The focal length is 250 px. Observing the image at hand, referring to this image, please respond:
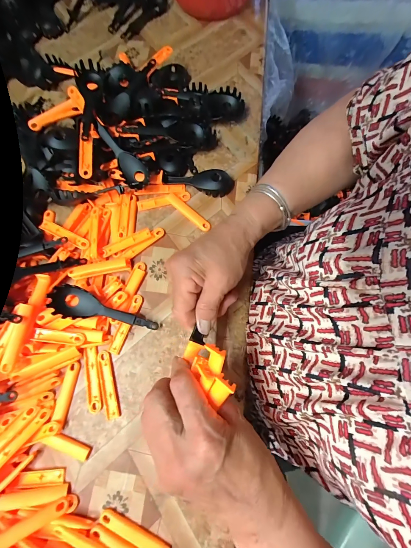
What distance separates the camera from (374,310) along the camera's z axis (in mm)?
160

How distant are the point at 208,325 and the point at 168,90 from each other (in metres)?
0.363

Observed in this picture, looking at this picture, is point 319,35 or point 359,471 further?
point 319,35

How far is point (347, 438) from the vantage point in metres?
0.173

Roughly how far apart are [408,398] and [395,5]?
1315 mm

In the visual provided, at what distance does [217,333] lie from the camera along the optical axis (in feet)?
1.006

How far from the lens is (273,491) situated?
18.3cm

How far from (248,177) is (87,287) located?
0.274 m

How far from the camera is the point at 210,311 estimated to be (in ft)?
0.789

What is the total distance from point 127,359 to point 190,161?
290 mm

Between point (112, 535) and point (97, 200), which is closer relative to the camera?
point (112, 535)

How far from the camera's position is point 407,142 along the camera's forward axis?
0.625 feet

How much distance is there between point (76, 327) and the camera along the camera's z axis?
30.2 cm

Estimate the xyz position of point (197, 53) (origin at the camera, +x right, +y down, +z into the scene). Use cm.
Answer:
(-1.4, -39.4, 44.3)

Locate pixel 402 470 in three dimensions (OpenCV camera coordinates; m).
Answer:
(0.112, 0.112, 0.141)

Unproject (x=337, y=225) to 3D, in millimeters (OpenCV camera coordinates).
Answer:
(111, -41, 209)

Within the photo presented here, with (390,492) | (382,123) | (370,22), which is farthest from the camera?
(370,22)

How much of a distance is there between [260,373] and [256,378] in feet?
0.036

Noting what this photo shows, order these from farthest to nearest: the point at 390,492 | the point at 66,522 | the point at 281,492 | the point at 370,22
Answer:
the point at 370,22 → the point at 66,522 → the point at 281,492 → the point at 390,492

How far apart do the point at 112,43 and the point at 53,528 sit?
695 millimetres

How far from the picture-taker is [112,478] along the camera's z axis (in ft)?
0.889

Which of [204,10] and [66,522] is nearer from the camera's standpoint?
[66,522]

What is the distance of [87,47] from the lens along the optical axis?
0.450m
